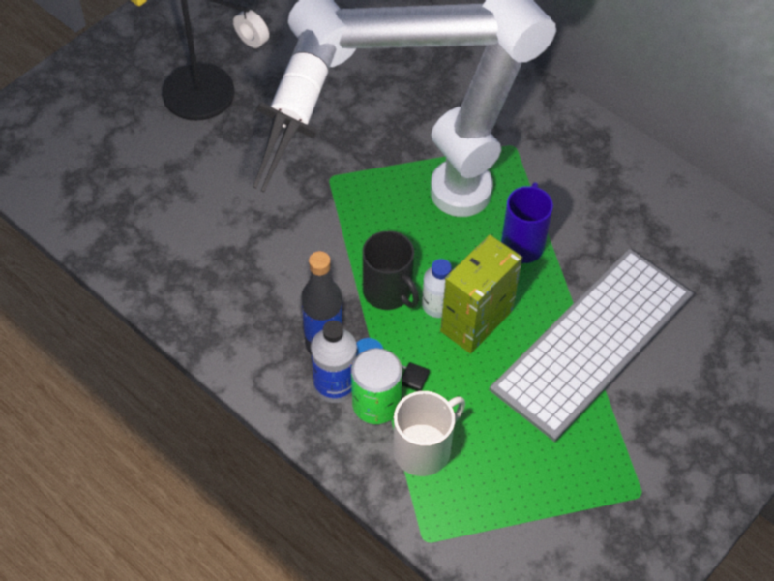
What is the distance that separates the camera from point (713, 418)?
1.975m

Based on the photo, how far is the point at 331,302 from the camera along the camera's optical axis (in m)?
1.903

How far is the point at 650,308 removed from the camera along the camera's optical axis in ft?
6.764

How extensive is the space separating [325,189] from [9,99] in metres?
0.604

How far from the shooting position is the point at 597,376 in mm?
1993

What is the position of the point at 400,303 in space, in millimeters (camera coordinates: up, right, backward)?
(-21, 21, -2067)

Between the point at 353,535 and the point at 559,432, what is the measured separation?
97.9 cm

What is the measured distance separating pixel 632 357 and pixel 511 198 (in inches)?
12.50

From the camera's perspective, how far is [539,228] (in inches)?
80.61

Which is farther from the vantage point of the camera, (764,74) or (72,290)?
(72,290)

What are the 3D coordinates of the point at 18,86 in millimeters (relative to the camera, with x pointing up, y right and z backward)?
(367, -663, -2321)

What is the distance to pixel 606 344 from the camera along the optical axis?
6.641ft

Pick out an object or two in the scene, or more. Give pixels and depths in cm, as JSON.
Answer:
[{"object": "mug", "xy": [388, 259], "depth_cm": 208.8}, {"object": "box", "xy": [480, 293], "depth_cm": 190.7}]

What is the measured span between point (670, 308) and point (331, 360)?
0.572 metres

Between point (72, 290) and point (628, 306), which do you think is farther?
point (72, 290)

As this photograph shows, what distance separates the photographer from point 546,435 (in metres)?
1.952

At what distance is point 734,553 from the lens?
2795mm

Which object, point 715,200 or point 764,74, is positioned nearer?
point 764,74
